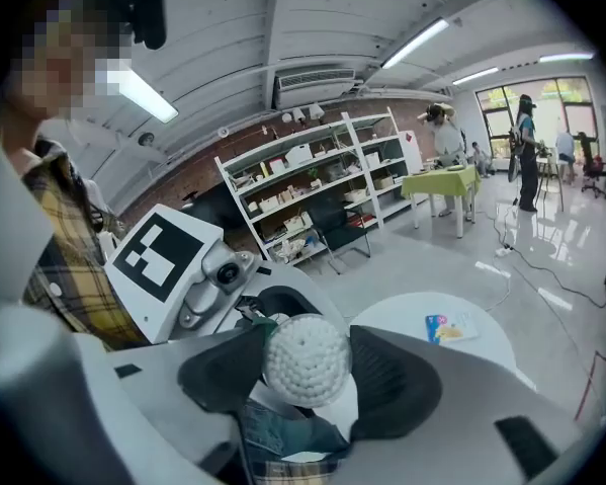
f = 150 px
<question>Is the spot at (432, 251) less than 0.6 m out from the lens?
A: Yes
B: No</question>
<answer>B</answer>
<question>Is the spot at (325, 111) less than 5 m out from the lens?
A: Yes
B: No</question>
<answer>A</answer>
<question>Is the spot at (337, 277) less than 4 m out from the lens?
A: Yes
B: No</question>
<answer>A</answer>
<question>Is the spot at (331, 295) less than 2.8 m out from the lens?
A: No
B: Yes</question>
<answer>B</answer>
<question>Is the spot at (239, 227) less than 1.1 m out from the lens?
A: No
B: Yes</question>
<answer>A</answer>
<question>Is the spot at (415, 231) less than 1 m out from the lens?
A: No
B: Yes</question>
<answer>A</answer>
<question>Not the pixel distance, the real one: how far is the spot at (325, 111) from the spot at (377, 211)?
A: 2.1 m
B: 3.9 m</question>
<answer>A</answer>
